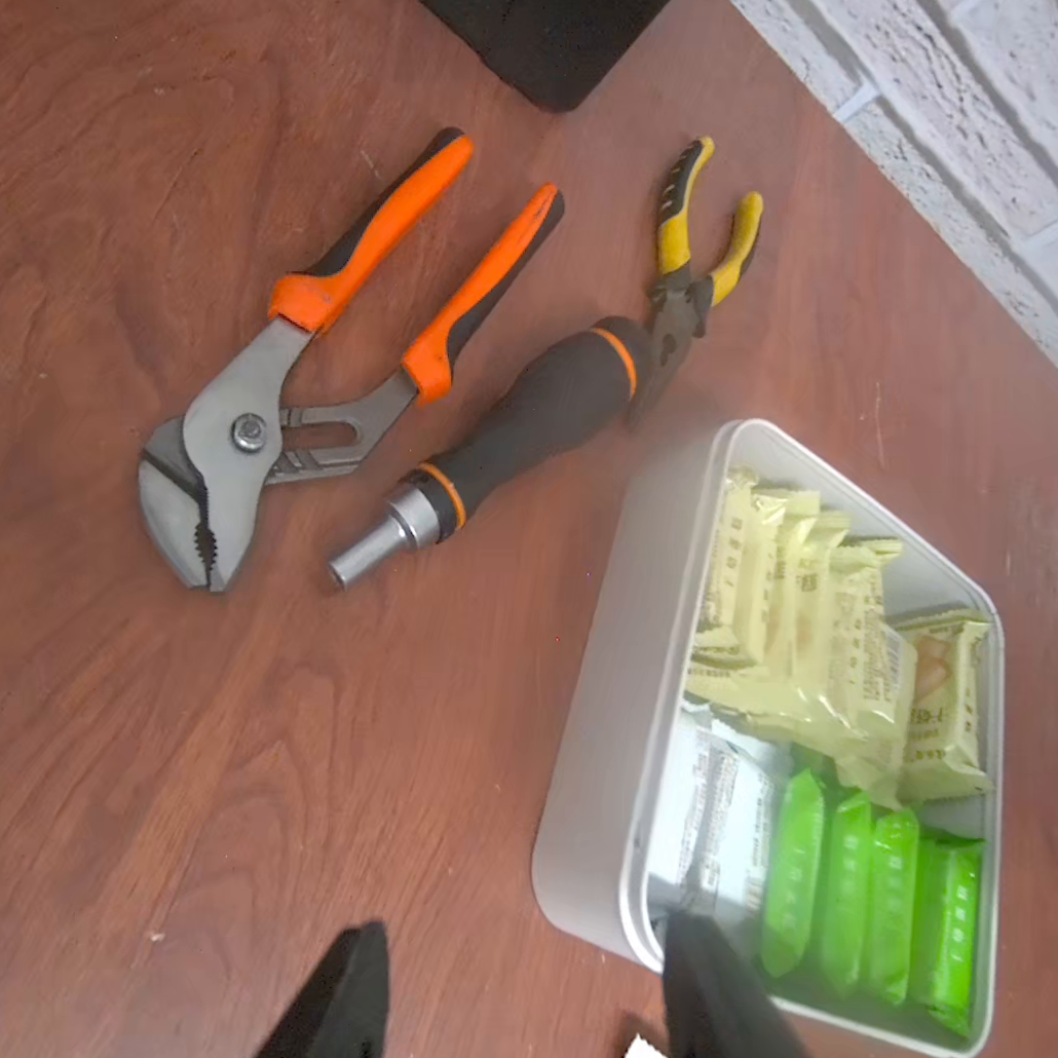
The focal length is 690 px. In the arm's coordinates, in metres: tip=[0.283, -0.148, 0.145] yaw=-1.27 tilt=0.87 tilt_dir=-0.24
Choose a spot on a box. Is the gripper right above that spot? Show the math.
Box: at (604, 726)
Where the gripper would land: (300, 826)
Offset right in the image ≈ 0.093 m
Offset up in the image ≈ 0.028 m
Image right, in the arm's axes = (cos(yaw), sin(yaw)) = (cos(-1.27), sin(-1.27)) = (0.296, -0.955)
Image up, in the arm's axes = (-sin(yaw), cos(yaw)) = (0.955, 0.296)
Move = offset right * image right + offset up * image up = 0.093 * (0.296, -0.955) + 0.028 * (0.955, 0.296) = (0.054, -0.081) m
Goal = tip + move = (0.283, -0.148) + (0.054, -0.081) = (0.337, -0.229) m
Distance to move = sqrt(0.054^2 + (-0.081)^2) = 0.097 m
Lined up (within 0.02 m)? 0.097 >= 0.02, so no
